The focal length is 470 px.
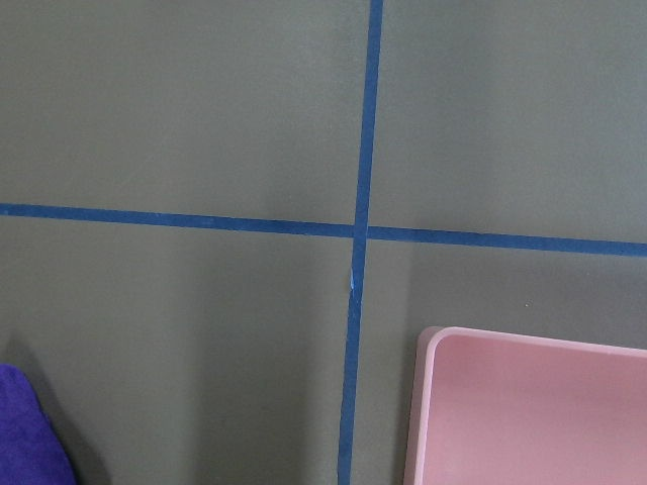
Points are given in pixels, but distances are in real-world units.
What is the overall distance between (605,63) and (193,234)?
1.136 feet

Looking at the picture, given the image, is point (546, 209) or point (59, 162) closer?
point (546, 209)

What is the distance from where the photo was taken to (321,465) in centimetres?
35.1

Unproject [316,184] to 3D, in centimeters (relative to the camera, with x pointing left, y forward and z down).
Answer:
(0.6, 36.7, -4.4)

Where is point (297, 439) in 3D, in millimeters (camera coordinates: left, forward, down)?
(20, 354, 150)

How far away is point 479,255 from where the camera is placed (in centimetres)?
35.5

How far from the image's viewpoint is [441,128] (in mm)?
363

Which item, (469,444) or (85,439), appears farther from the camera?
(85,439)

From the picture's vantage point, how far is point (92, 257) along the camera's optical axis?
0.374 meters

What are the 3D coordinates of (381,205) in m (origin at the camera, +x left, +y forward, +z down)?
(-0.044, 0.362, -0.027)

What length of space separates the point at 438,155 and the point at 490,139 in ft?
0.137

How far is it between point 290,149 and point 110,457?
0.279 metres

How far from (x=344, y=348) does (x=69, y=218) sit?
9.58 inches

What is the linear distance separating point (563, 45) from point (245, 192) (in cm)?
27.3

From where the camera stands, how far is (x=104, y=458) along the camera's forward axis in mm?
363

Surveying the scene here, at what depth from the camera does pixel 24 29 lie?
1.285 feet

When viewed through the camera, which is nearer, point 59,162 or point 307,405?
point 307,405

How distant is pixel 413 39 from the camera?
1.213 feet

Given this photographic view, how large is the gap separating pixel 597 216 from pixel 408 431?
21.4 cm

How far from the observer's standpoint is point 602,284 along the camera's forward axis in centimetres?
34.8

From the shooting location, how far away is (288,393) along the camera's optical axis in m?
0.357
